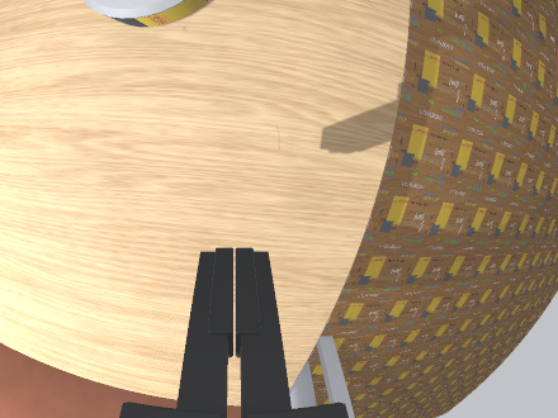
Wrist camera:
**Assess if point 467,74 is at a larger distance from the camera than point 433,302.
a. No
b. Yes**
a

**Assess if point 395,234 is at a larger distance from the camera than point 448,120.
a. No
b. Yes**
b

**Assess if point 272,175 is at a larger distance from the camera than point 287,52.
a. Yes
b. No**
a

